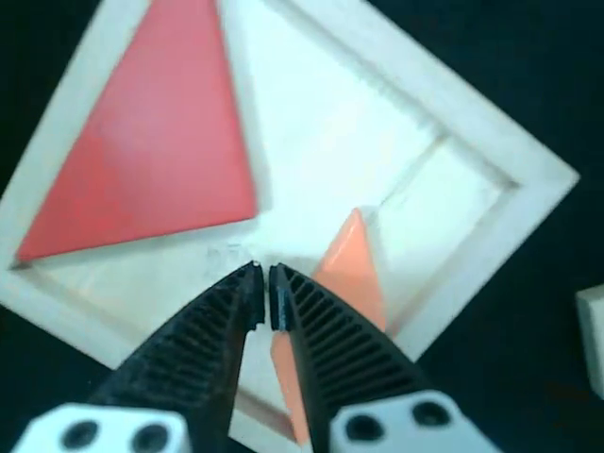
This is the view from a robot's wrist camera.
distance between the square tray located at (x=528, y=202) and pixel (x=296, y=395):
91 mm.
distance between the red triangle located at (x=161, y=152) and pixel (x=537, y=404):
141 mm.
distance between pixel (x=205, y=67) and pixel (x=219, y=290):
57 mm.
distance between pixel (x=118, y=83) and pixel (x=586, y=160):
128 mm.
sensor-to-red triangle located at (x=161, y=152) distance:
112 mm.
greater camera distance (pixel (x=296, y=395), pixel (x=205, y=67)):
Pixel (x=296, y=395).
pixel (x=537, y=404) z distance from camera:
141 mm.
